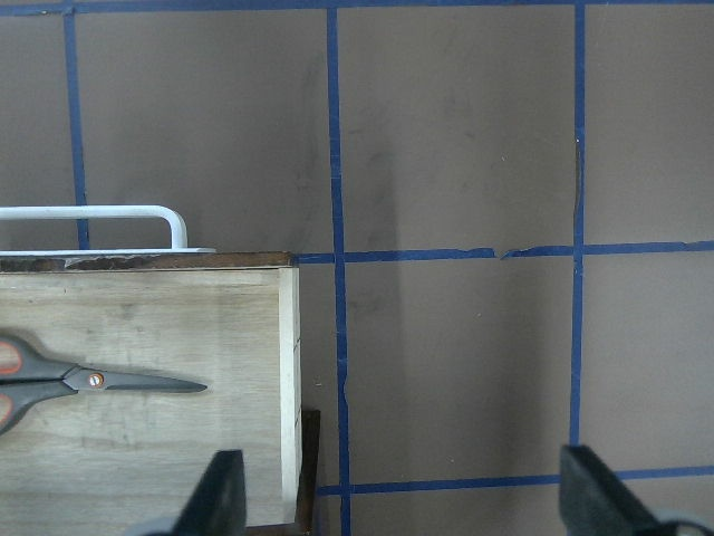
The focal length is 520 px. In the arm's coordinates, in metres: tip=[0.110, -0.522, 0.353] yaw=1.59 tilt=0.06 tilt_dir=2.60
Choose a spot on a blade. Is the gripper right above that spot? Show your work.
Blade: at (85, 379)
Spot straight below the gripper: (362, 310)
Gap right in the picture ≈ -0.210 m
Gap up in the picture ≈ -0.031 m
Picture right, in the arm's axes = (cos(yaw), sin(yaw)) = (cos(1.59), sin(1.59)) = (-0.019, 1.000)
Picture up, in the arm's axes = (-sin(yaw), cos(yaw)) = (-1.000, -0.019)
Move = gap right × picture right + gap up × picture up = -0.210 × (-0.019, 1.000) + (-0.031) × (-1.000, -0.019) = (0.035, -0.209) m
Goal = tip + move = (0.110, -0.522) + (0.035, -0.209) = (0.145, -0.731) m
Distance to move = √(0.035² + (-0.209)²) = 0.212 m
Lined up (within 0.02 m)? 0.212 ≥ 0.02, so no
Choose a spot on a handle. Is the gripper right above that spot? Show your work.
Handle: at (18, 396)
Spot straight below the gripper: (362, 310)
Gap right in the picture ≈ -0.257 m
Gap up in the picture ≈ -0.042 m
Picture right, in the arm's axes = (cos(yaw), sin(yaw)) = (cos(1.59), sin(1.59)) = (-0.019, 1.000)
Picture up, in the arm's axes = (-sin(yaw), cos(yaw)) = (-1.000, -0.019)
Move = gap right × picture right + gap up × picture up = -0.257 × (-0.019, 1.000) + (-0.042) × (-1.000, -0.019) = (0.047, -0.256) m
Goal = tip + move = (0.110, -0.522) + (0.047, -0.256) = (0.157, -0.778) m
Distance to move = √(0.047² + (-0.256)²) = 0.260 m
Lined up (within 0.02 m)? 0.260 ≥ 0.02, so no
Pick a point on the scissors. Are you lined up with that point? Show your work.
Scissors: at (34, 379)
Spot straight below the gripper: (362, 310)
Gap right in the picture ≈ -0.247 m
Gap up in the picture ≈ -0.030 m
Picture right, in the arm's axes = (cos(yaw), sin(yaw)) = (cos(1.59), sin(1.59)) = (-0.019, 1.000)
Picture up, in the arm's axes = (-sin(yaw), cos(yaw)) = (-1.000, -0.019)
Move = gap right × picture right + gap up × picture up = -0.247 × (-0.019, 1.000) + (-0.030) × (-1.000, -0.019) = (0.035, -0.246) m
Goal = tip + move = (0.110, -0.522) + (0.035, -0.246) = (0.145, -0.768) m
Distance to move = √(0.035² + (-0.246)²) = 0.248 m
Lined up (within 0.02 m)? 0.248 ≥ 0.02, so no
